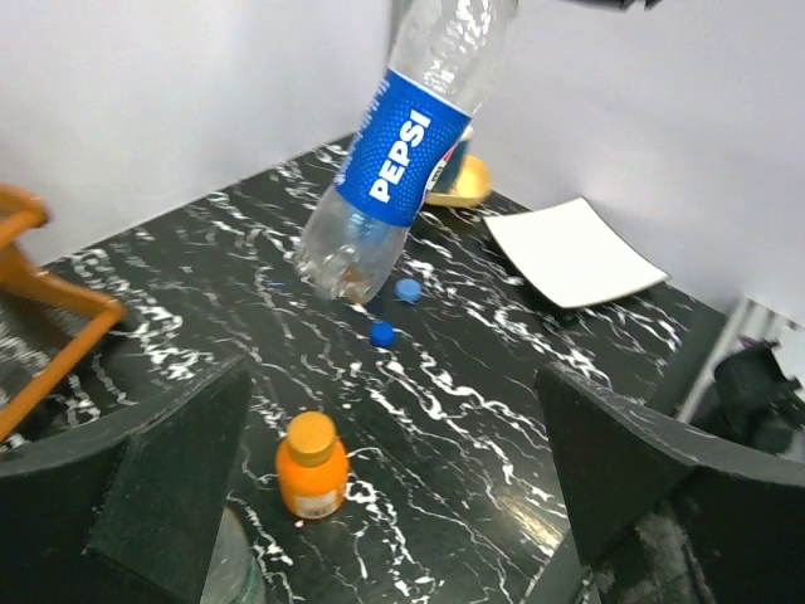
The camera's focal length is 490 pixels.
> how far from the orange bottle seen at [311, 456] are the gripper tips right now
Around 27.3cm.
